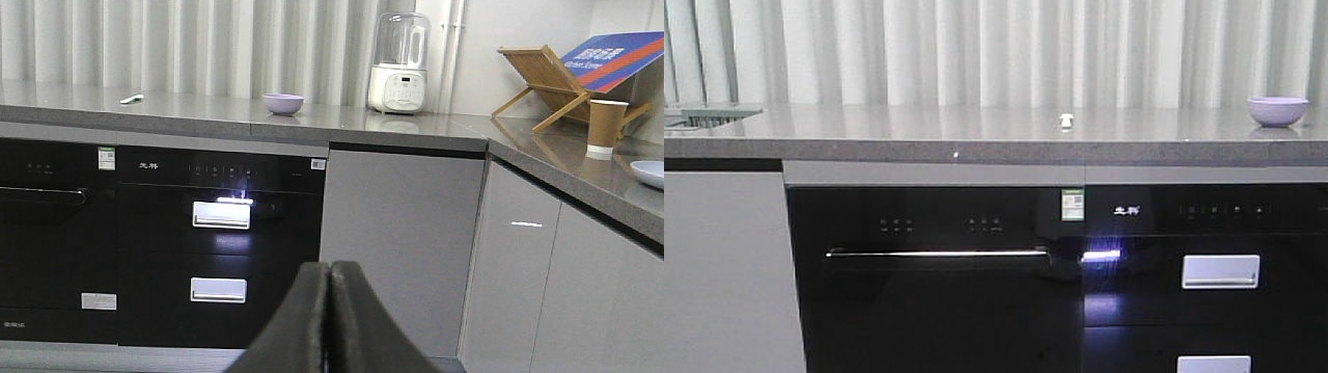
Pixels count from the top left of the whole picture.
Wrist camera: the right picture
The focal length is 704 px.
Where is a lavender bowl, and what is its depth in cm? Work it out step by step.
Location: (1277, 111)
Endpoints: (1250, 112), (1304, 112)
Size in pixels = 1304 - 1250 = 54 px
True size ≈ 11.4 cm
Depth = focal length · true size / size in pixels = 704 · 11.4 / 54 = 148.6 cm
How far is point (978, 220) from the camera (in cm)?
141.4
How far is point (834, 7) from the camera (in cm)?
188.6
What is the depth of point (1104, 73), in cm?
198.1
